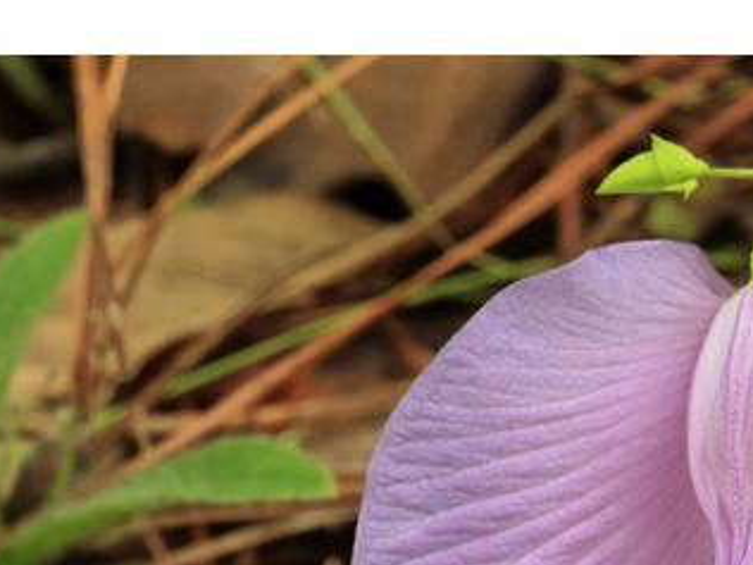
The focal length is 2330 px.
Estimate the camera's range to the brown pine straw at column 422, row 277. (Unit: cm)

about 14.7 cm

How far off is the small green leaflet at column 175, row 489 from whoever took this picture? (Unit: cm)

about 12.0 cm

